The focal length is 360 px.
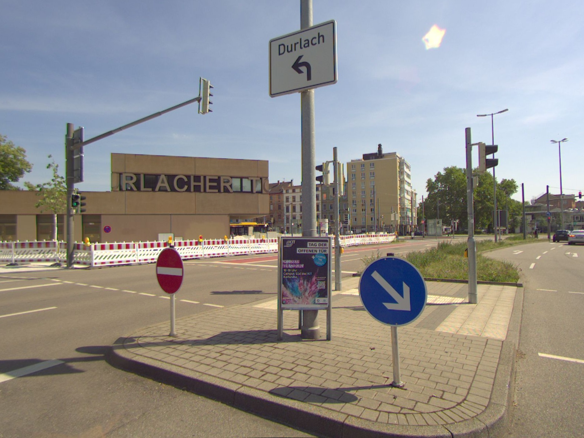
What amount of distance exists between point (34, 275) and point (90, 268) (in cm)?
217

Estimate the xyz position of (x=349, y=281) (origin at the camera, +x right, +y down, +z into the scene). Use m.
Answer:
(1.55, 1.65, 9.86)

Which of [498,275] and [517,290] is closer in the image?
[517,290]

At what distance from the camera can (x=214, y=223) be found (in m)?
30.6

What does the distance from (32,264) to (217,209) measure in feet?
54.1

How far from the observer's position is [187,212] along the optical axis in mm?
29857

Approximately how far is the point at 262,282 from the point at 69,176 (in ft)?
37.3

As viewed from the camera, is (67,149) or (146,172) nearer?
(67,149)

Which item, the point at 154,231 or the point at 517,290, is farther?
the point at 154,231

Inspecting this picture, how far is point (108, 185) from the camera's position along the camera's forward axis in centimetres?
2782

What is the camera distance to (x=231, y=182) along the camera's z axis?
31445mm

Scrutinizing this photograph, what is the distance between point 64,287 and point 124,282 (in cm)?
137

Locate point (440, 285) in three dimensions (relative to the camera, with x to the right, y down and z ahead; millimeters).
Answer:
(3745, 1615, 9159)

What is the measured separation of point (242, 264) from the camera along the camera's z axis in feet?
47.9

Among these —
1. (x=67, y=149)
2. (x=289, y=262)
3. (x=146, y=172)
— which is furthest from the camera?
(x=146, y=172)

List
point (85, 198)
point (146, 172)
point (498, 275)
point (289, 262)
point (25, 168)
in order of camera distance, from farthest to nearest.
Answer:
1. point (25, 168)
2. point (146, 172)
3. point (85, 198)
4. point (498, 275)
5. point (289, 262)

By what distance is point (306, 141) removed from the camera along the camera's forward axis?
4.75 metres

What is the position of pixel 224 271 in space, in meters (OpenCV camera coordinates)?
(-2.32, 1.70, 12.22)

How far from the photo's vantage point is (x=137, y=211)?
28.6 meters

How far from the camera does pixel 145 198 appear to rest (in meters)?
28.8

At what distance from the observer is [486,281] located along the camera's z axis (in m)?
9.81

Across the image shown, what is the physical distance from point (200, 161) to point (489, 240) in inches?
1011

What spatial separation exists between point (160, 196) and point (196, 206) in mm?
2954
